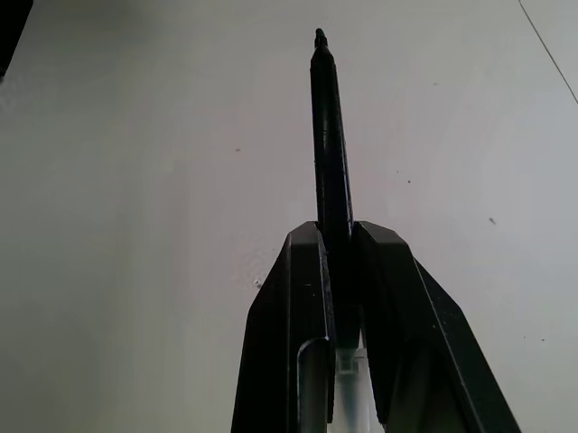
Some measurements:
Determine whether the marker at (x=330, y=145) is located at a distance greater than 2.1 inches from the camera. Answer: yes
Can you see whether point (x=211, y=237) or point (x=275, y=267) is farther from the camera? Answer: I'd go with point (x=211, y=237).
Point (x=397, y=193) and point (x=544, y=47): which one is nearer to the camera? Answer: Point (x=397, y=193) is nearer the lens.
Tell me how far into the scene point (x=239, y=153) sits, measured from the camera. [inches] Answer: The depth is 7.9 inches.
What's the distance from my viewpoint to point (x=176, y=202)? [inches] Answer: Somewhere near 7.2 inches.
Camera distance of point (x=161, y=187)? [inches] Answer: The depth is 7.3 inches.
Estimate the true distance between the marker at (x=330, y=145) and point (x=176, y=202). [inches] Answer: Close to 4.3 inches.
